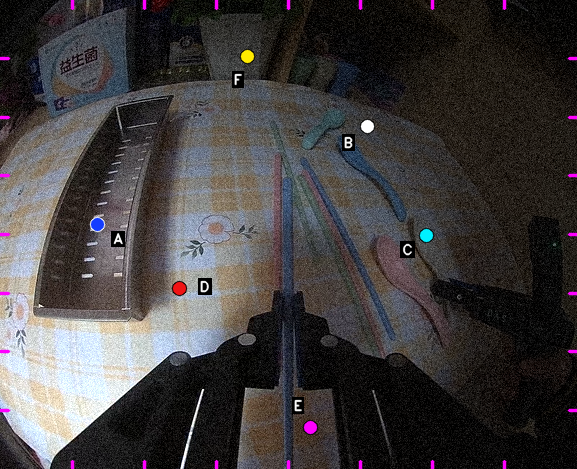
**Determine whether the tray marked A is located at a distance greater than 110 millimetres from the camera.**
yes

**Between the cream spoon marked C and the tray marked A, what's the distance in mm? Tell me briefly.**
372 millimetres or so.

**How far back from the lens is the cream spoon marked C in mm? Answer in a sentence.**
I'd estimate 244 millimetres.

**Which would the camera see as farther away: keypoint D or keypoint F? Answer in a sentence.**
Keypoint F is farther.

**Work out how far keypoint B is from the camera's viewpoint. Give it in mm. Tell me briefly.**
Roughly 395 millimetres from the viewpoint.

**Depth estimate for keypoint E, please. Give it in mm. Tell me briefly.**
Estimated at 121 millimetres.

